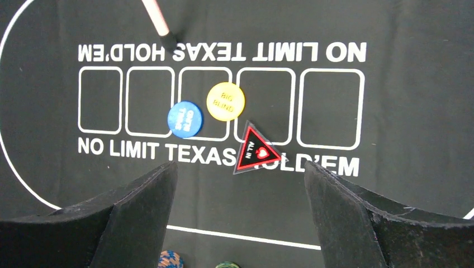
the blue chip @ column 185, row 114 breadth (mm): 49
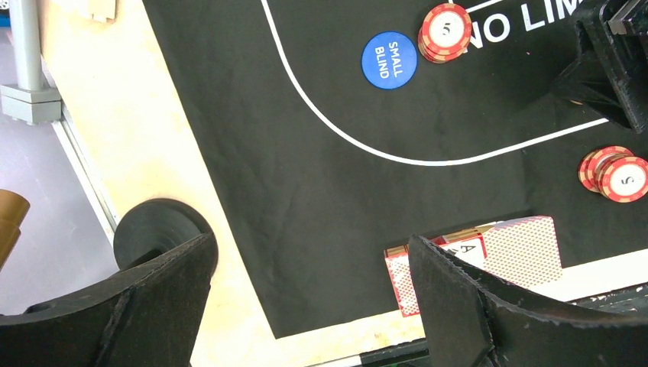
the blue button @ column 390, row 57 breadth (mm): 49
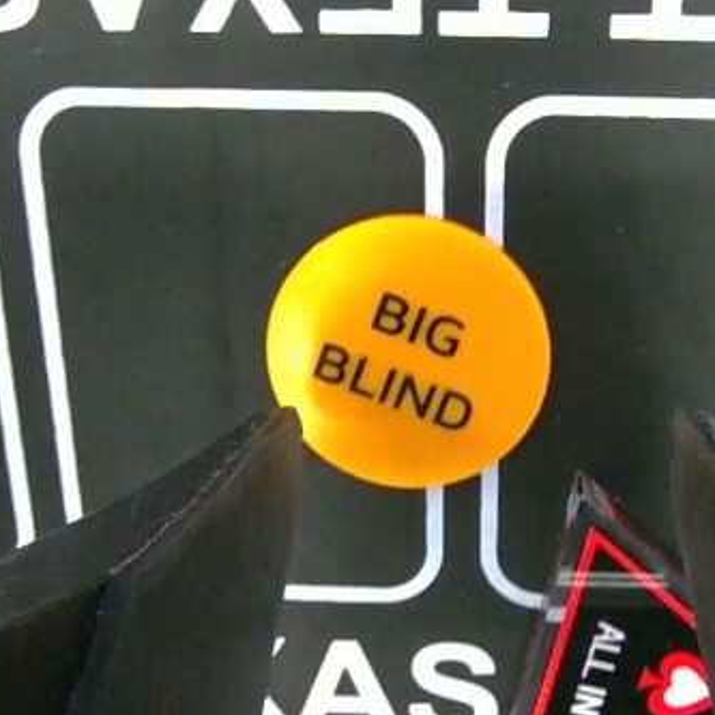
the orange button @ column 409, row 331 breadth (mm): 48
